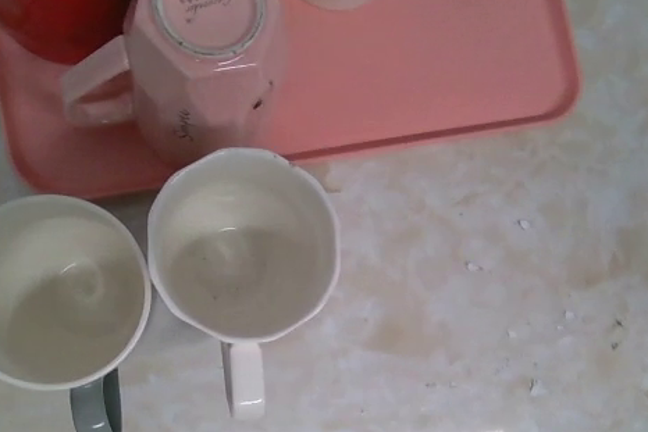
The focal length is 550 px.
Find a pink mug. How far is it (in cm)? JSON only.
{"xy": [193, 71], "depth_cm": 23.2}
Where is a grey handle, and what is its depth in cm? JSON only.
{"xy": [98, 417], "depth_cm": 24.1}
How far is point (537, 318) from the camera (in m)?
0.384
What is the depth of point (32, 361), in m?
0.248
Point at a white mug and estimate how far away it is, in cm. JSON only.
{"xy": [242, 222], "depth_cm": 33.0}
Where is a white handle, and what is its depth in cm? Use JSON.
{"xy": [242, 359], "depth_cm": 24.1}
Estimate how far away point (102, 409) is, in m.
0.242
